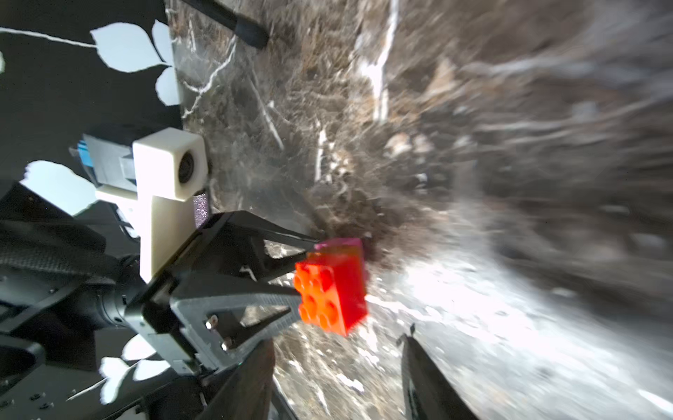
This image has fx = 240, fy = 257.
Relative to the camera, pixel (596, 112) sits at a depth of 8 centimeters.
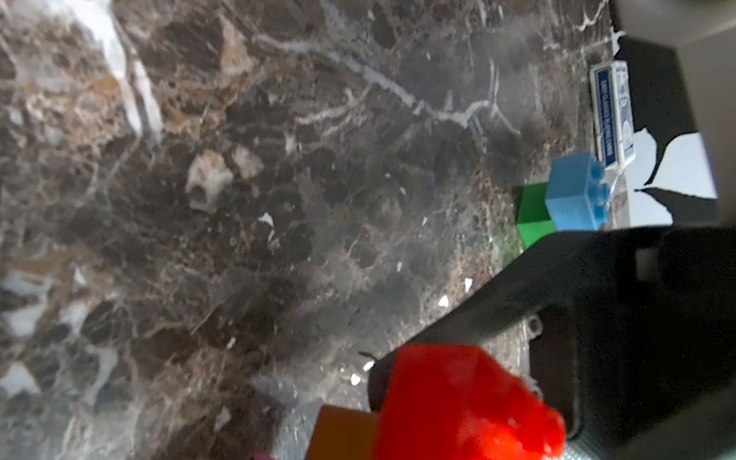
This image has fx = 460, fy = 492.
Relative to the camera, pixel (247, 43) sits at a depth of 13 centimeters.
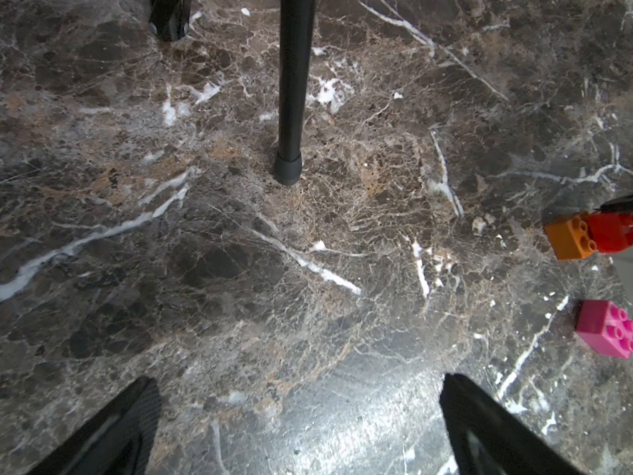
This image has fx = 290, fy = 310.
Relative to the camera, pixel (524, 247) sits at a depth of 27 centimeters.
